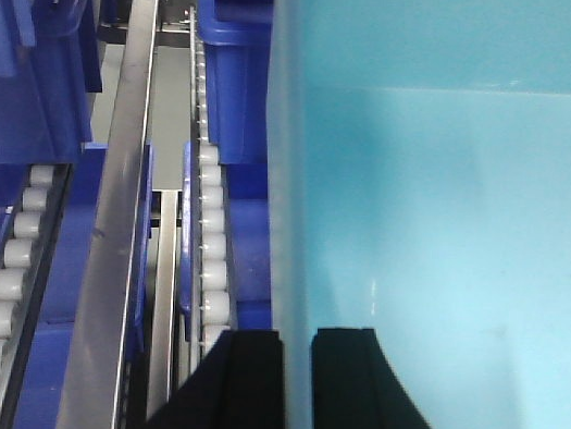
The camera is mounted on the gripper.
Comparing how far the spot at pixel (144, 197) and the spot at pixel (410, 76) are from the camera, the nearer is the spot at pixel (410, 76).
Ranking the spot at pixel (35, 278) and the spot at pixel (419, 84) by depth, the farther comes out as the spot at pixel (35, 278).
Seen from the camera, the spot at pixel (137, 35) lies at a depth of 74.7 cm.
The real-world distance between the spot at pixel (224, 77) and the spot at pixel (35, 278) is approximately 24.9 cm.
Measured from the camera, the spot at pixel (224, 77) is 50.0 cm away.
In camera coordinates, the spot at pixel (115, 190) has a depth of 53.5 cm.
